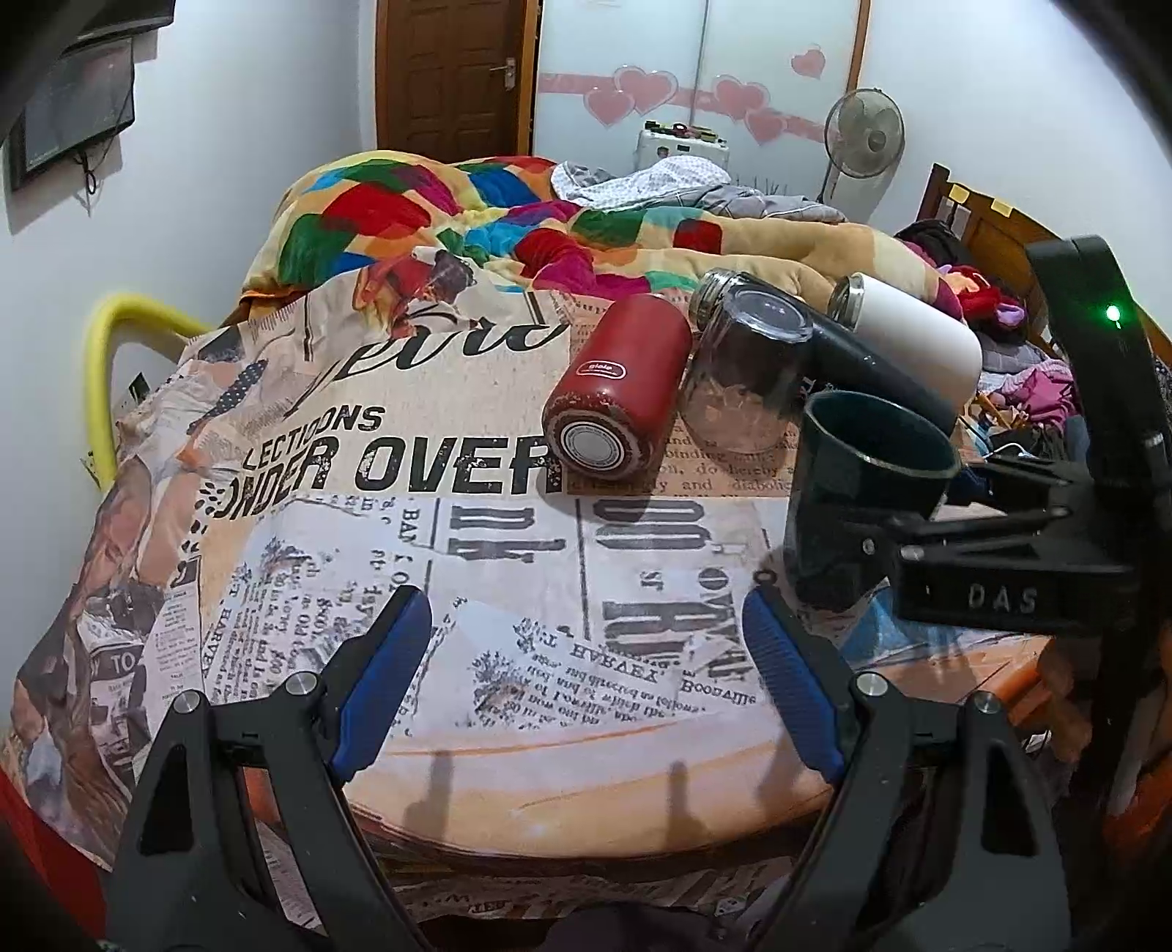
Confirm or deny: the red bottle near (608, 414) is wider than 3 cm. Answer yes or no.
yes
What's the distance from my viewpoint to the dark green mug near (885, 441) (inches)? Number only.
6.5
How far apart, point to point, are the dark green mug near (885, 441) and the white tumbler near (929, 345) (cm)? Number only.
17.7
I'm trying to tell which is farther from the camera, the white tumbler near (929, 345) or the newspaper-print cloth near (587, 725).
white tumbler
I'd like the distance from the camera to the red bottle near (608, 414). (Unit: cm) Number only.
19.5
